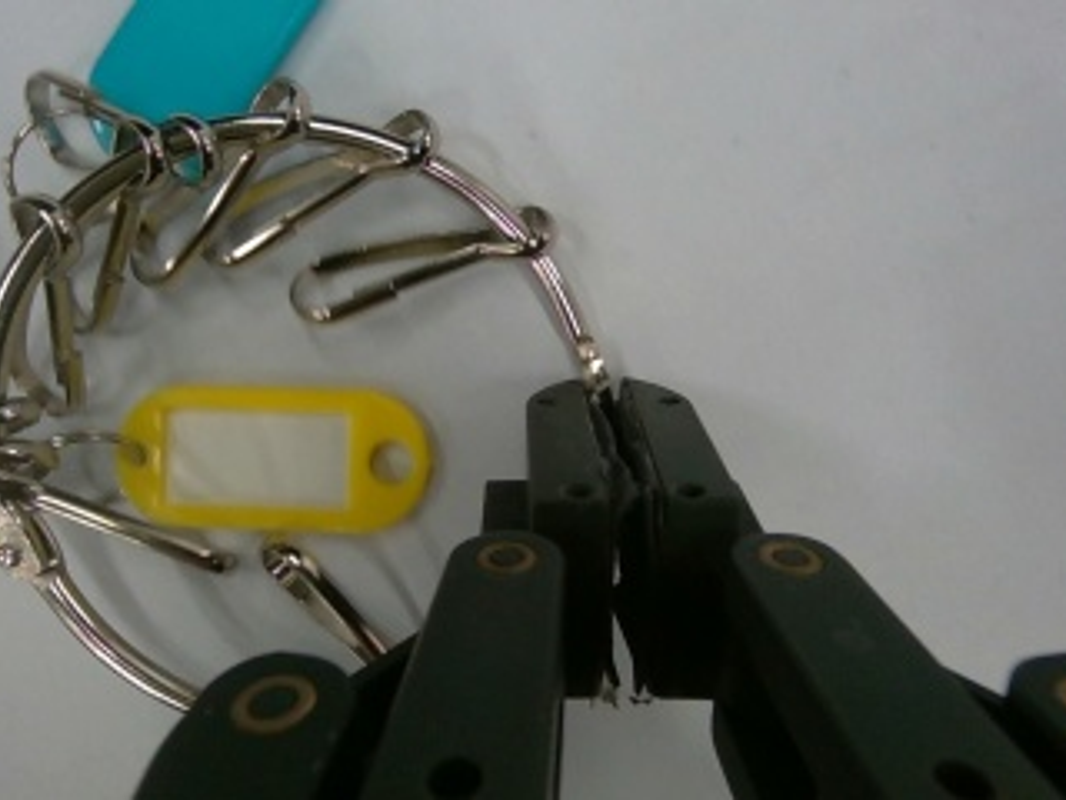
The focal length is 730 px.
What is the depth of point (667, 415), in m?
0.085
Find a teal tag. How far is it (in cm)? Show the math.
Pixel: (194, 51)
Edges: (98, 61), (281, 61)
Apparent span = 281 − 98 = 183 px
Actual span ≈ 2.7 cm
Distance from the camera = focal length × actual span / apparent span = 730 × 2.7 / 183 = 10.8 cm
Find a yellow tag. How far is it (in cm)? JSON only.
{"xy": [274, 458], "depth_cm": 11.2}
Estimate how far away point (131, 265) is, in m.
0.110
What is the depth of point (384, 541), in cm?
11.5
